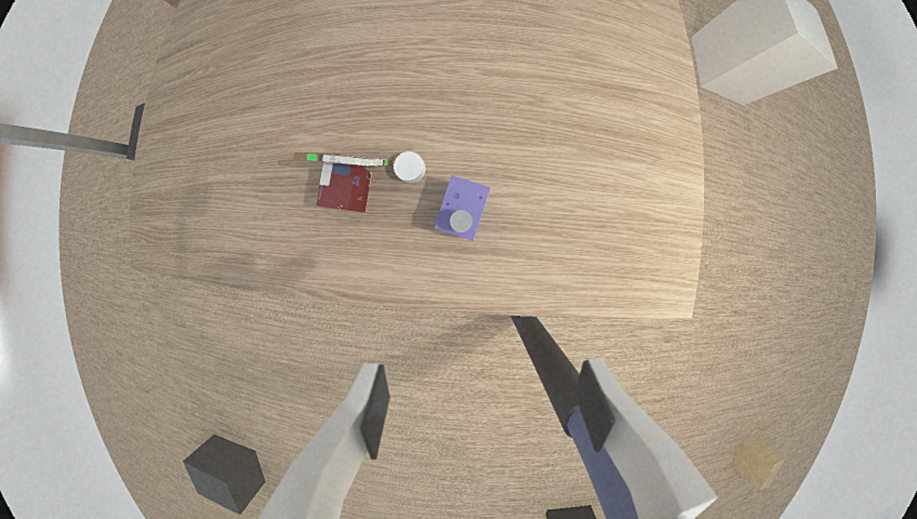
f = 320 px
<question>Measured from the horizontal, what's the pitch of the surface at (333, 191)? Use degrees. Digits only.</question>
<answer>0</answer>
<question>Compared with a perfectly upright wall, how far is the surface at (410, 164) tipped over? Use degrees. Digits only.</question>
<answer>90</answer>
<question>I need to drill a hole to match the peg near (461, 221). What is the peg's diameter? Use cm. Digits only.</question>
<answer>2.9</answer>
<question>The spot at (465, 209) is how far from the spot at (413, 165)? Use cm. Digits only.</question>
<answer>11.2</answer>
